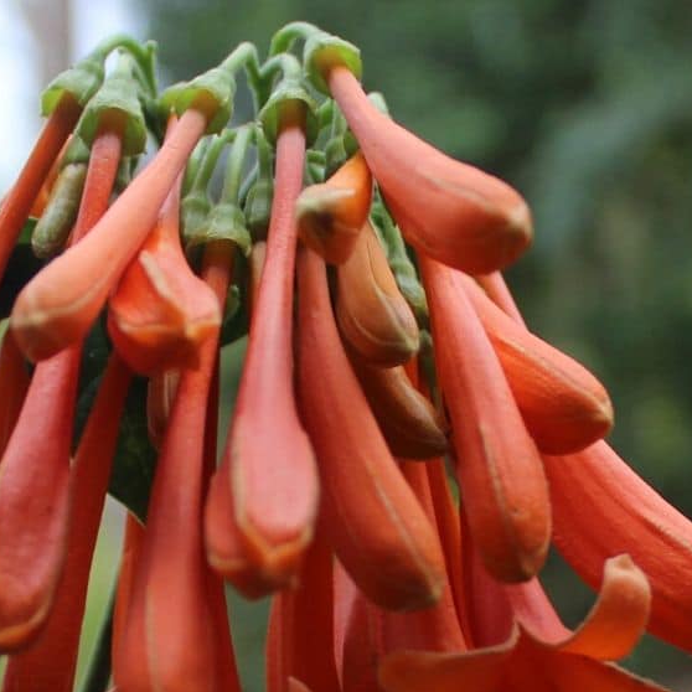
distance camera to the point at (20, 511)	0.181 meters.
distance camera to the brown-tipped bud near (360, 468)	0.186 meters.
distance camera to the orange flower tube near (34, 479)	0.185 meters.
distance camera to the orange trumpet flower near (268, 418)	0.181 meters.
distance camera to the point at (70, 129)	0.225 meters.
